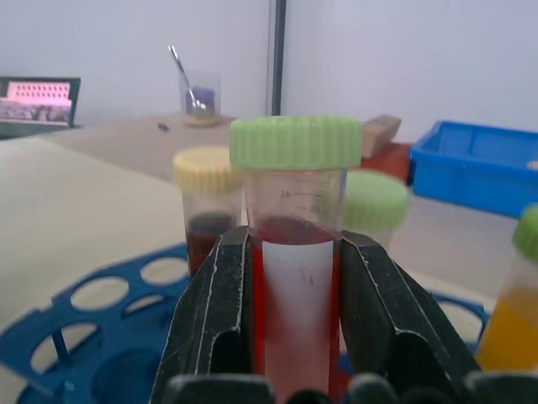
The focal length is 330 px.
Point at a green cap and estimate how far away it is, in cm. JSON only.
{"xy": [267, 142], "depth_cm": 7.0}
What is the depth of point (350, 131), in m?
0.071
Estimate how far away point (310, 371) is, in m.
0.087
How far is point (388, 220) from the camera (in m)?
0.121
